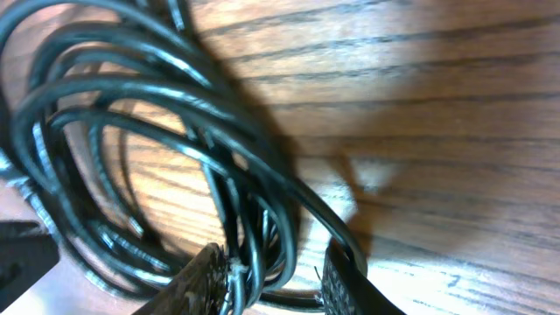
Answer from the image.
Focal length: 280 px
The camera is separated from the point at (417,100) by 6.3cm.
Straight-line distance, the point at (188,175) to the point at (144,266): 5.8cm.
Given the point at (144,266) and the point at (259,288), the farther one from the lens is the point at (144,266).
